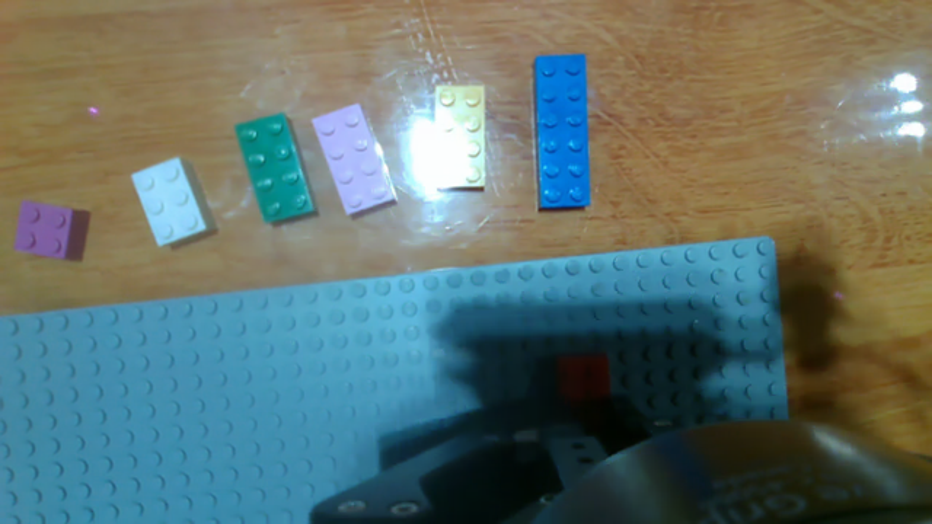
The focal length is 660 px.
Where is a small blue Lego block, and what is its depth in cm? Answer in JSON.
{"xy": [561, 117], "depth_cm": 21.3}
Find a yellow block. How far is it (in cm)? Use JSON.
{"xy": [457, 101], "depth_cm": 21.2}
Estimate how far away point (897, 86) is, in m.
0.226
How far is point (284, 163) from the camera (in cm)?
21.1
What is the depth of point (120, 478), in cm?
19.4
